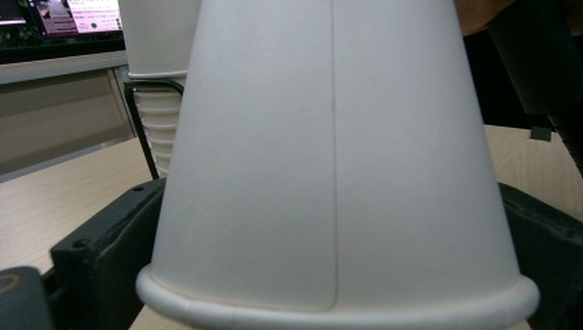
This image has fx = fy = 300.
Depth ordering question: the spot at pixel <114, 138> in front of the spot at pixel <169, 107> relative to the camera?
no

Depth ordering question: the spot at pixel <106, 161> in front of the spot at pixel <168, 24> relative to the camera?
no

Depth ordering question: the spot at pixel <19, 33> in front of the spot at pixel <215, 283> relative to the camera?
no

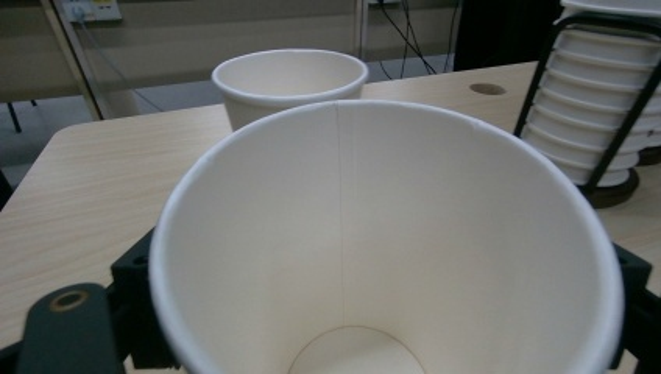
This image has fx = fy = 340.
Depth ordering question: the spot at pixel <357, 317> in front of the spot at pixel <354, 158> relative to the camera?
no

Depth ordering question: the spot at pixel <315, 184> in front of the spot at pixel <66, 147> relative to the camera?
yes

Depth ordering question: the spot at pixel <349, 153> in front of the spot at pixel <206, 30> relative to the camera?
yes

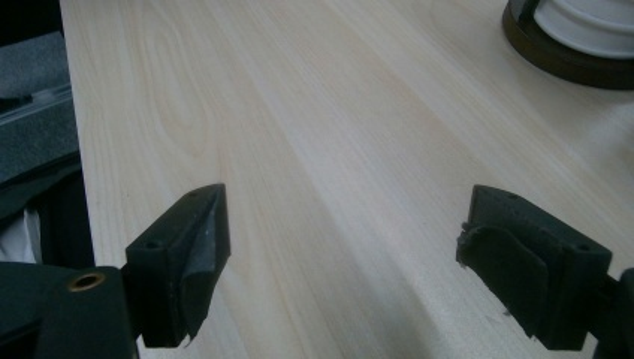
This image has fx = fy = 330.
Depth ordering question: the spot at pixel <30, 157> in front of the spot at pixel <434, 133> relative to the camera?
no

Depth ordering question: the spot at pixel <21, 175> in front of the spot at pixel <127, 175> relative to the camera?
no

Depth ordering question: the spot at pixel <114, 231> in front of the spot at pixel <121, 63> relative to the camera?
yes

